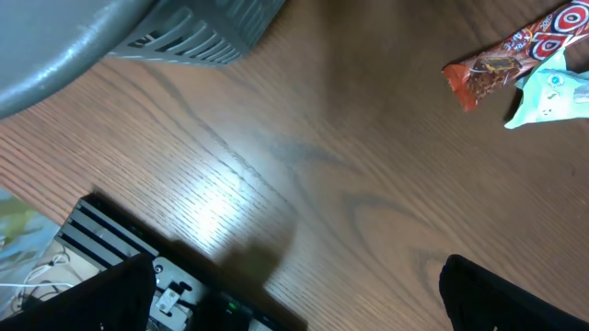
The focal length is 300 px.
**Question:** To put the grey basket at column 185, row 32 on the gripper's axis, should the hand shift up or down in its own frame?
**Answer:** up

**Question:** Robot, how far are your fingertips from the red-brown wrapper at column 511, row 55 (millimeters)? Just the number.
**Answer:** 336

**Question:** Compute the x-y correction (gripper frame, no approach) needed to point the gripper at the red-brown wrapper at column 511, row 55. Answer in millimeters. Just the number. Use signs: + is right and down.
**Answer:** [219, -41]

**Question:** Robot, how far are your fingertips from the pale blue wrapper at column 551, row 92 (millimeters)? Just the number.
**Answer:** 321

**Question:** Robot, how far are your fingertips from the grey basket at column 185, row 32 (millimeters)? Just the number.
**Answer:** 114

